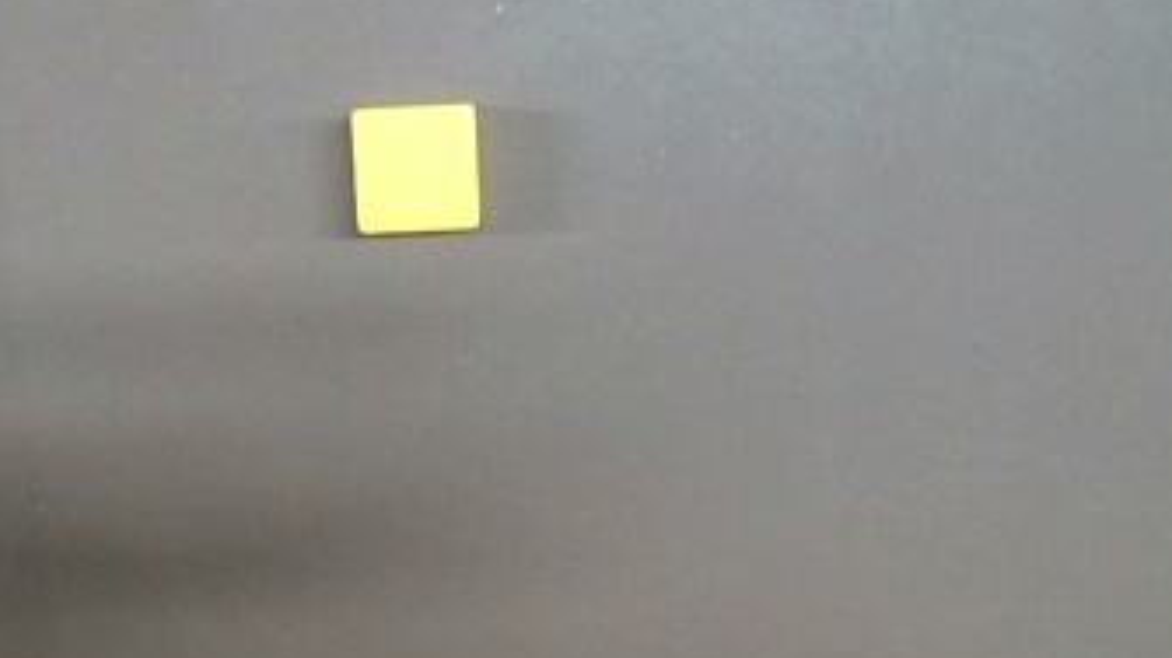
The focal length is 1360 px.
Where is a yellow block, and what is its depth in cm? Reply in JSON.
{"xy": [414, 148], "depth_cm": 55.6}
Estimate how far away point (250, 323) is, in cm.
61.2
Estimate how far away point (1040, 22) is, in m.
0.567
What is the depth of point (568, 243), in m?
0.597
